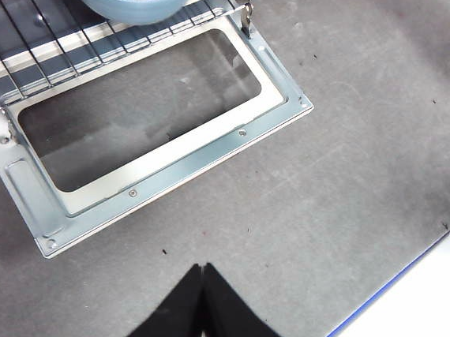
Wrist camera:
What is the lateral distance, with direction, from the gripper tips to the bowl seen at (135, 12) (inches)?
2.3 inches to the left, more or less.
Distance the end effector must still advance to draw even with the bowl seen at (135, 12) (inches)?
9.0 inches more.
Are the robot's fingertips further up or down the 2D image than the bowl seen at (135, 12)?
In the 2D image, the robot's fingertips appear further down.
